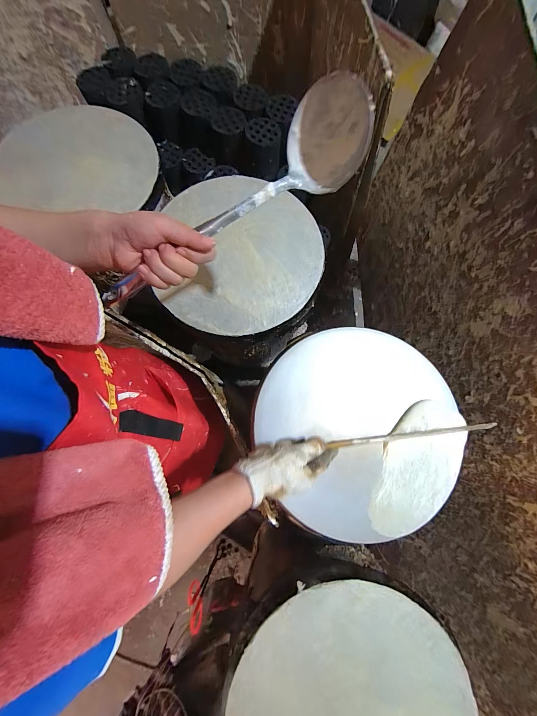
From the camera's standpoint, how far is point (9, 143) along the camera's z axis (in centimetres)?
60.0

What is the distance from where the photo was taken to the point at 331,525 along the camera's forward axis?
0.457 metres

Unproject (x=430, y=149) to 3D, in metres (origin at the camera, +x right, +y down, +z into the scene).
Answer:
(0.506, -0.654, 0.824)

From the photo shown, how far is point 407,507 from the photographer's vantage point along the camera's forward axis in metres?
0.463

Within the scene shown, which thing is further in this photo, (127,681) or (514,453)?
(127,681)

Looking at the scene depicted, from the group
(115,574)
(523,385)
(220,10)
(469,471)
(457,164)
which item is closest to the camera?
(115,574)

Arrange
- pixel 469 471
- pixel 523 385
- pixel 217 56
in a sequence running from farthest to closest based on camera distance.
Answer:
pixel 217 56 → pixel 469 471 → pixel 523 385

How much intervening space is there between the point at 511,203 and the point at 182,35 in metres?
1.235

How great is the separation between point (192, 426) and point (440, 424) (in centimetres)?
48.1

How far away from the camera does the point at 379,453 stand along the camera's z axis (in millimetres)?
478

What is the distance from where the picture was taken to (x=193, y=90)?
767 mm

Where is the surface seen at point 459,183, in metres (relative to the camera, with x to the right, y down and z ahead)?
(0.517, -0.472, 0.714)

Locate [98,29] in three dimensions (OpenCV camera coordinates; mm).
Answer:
(-540, -1042, 835)

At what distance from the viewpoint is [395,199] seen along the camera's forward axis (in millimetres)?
1007

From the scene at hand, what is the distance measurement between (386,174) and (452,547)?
132.1 centimetres

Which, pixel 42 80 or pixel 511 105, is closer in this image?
pixel 511 105

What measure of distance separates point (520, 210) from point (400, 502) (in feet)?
2.120

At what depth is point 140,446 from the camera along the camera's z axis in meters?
0.263

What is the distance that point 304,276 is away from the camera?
0.569 metres

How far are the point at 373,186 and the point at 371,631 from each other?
1502 millimetres

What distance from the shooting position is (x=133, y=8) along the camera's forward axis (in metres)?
0.930

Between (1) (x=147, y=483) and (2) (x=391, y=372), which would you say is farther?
(2) (x=391, y=372)

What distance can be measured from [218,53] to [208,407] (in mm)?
1369
